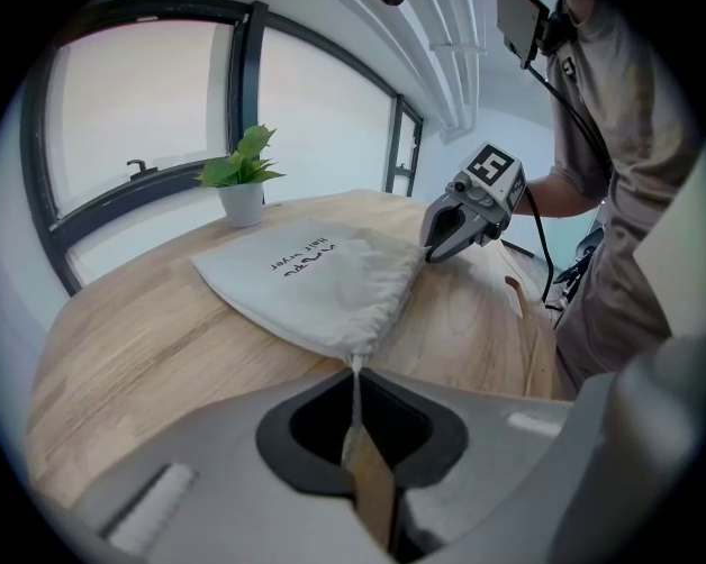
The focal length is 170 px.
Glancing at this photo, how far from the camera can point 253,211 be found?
1.125 ft

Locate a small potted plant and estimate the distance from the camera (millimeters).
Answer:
(244,181), 300 millimeters

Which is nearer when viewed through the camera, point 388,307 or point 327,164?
point 388,307

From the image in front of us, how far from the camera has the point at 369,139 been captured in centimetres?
134.5

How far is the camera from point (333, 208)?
0.513 metres

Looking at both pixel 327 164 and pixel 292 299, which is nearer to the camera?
pixel 292 299

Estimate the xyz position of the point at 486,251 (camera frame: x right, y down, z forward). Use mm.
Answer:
(319, -76, 343)

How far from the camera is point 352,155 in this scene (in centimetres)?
127.2

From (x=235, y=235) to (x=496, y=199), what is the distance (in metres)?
0.464

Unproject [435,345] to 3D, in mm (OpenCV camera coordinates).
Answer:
(76, 58, 141)

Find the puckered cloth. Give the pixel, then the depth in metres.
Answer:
(361, 331), 0.134 metres

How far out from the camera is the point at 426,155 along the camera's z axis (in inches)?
87.87

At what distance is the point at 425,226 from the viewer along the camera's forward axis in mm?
252

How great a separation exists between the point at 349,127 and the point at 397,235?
4.475 feet

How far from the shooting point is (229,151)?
0.568 metres

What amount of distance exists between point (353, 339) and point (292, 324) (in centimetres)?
5.5

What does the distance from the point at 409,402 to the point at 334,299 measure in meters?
0.108

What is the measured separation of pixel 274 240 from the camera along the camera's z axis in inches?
9.33

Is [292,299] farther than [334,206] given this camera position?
No
